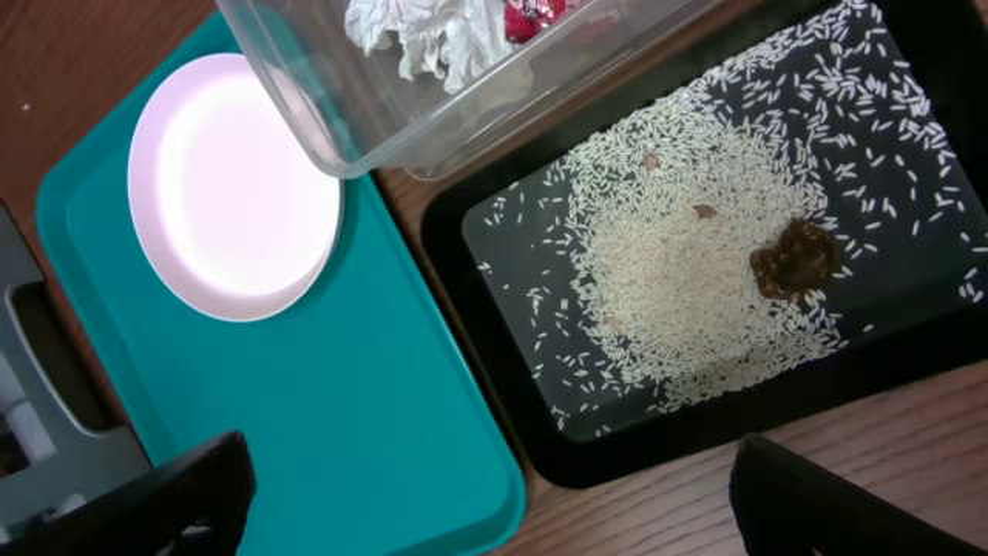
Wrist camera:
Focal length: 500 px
Q: If I wanted my jaws lined up with the black tray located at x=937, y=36, how far would I slide sideways? Use centimeters. No need to be exact. Say it as you would aloud.
A: right by twenty-one centimetres
Q: What's the horizontal offset of the plate located at x=235, y=200 from the tool tip in this view? Use centimeters. No need to be exact. Say it as you would aloud.
A: left by nineteen centimetres
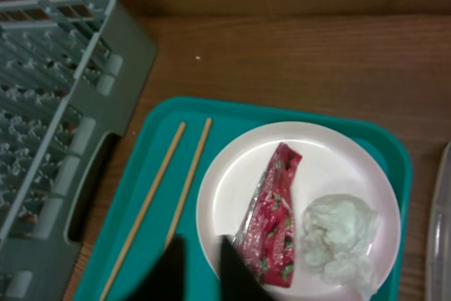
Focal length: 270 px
Q: If I wanted my jaws lined up with the plate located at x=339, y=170, how far would I slide sideways? Use centimeters. No need to be exact. Say it as you would aloud.
A: right by fourteen centimetres
Q: What's the horizontal offset of the tray located at x=237, y=117 from the tool tip in this view? Use centimeters. No need to be exact. Say it as you would aloud.
A: right by four centimetres
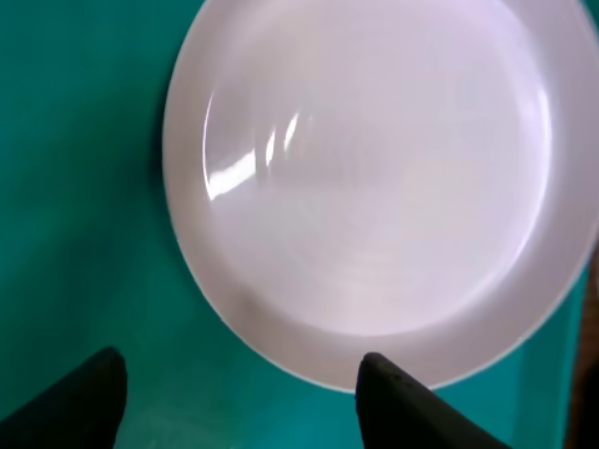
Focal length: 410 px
Q: If I wanted my jaws lined up with the plate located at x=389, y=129, how far would I slide sideways? Use centimeters. No need to be exact. Say it as you would aloud.
A: right by six centimetres
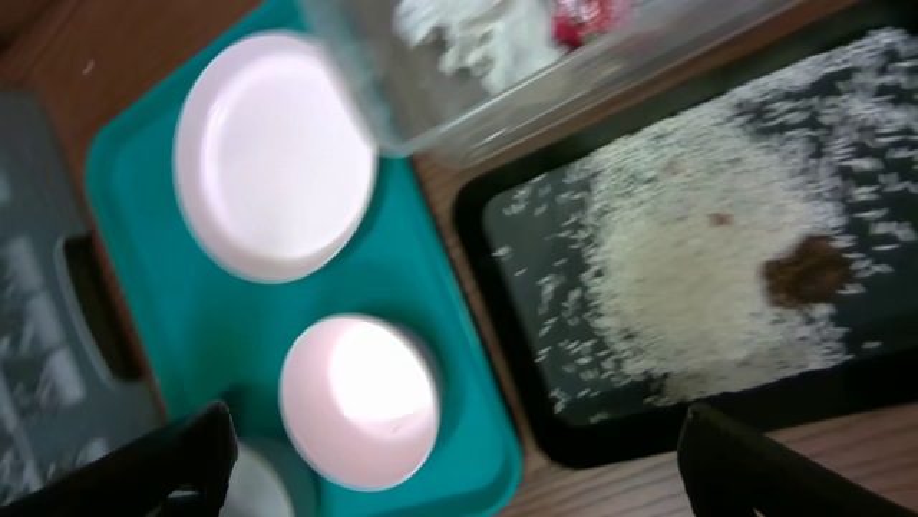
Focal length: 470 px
Q: If I wanted my jaws lined up with the black tray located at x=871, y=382, how far would I slide sideways? Use centimeters. No need to be exact. Say it as you would aloud.
A: right by twenty-three centimetres
